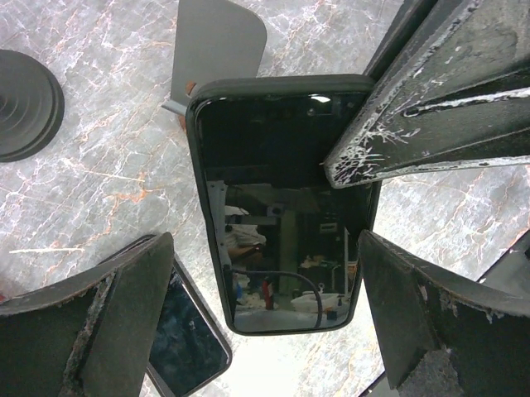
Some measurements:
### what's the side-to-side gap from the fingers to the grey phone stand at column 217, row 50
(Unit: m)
left 0.037 m

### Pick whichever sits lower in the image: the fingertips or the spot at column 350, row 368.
the spot at column 350, row 368

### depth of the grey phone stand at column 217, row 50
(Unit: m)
about 0.240 m

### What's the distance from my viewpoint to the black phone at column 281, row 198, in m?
about 0.137 m

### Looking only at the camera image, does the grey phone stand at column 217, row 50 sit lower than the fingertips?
no

